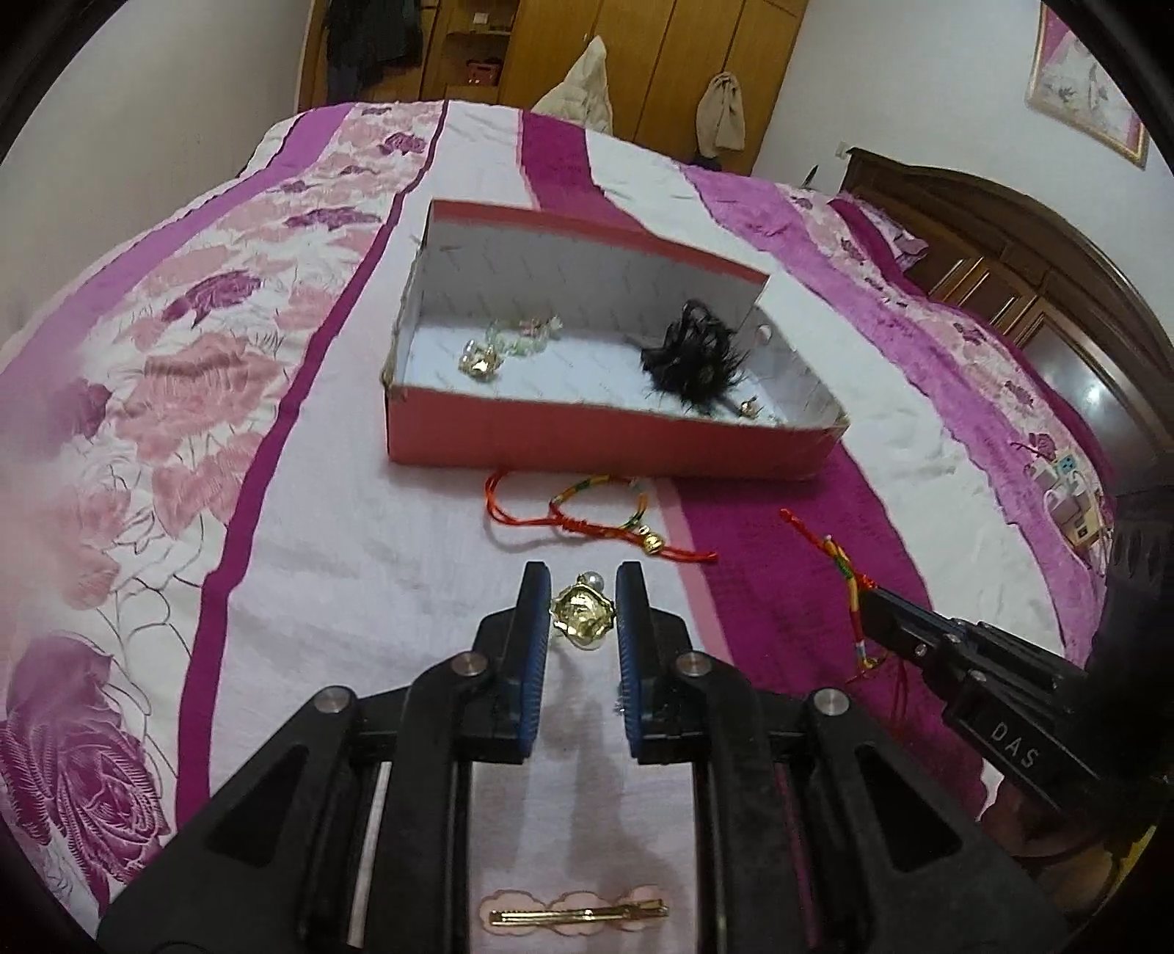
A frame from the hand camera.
Q: Suppose the photo is turned upside down. Does the black feather clip end up nearer the bottom than the gold pendant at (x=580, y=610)?
[A] yes
[B] no
A: A
Q: In a re-render with exponential distance fog, which would show stronger contrast, the black feather clip or the gold pendant?
[A] the gold pendant
[B] the black feather clip
A: A
Q: Adding atmospheric haze in post, where far objects fade toward gray, which of the gold pendant or the black feather clip would fade more toward gray?
[A] the black feather clip
[B] the gold pendant
A: A
Q: When carrying the black feather clip past obstacles, does the arm need less clearance than with the gold pendant?
[A] yes
[B] no
A: B
